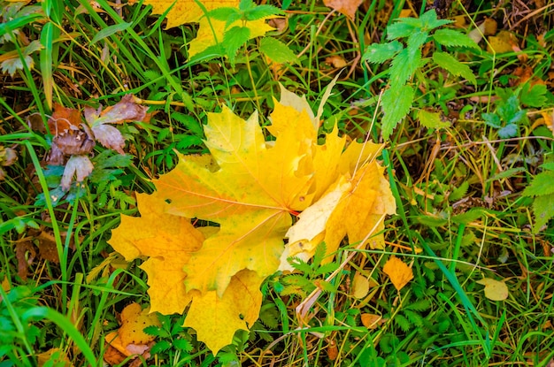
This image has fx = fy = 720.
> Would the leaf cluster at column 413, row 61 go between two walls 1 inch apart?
nope
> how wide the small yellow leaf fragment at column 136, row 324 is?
1.3 inches
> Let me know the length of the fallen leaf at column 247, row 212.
7.5 inches
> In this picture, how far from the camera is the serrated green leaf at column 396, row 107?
21.4 inches
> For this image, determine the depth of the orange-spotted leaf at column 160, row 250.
21.1 inches
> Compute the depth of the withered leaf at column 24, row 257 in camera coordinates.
21.8 inches
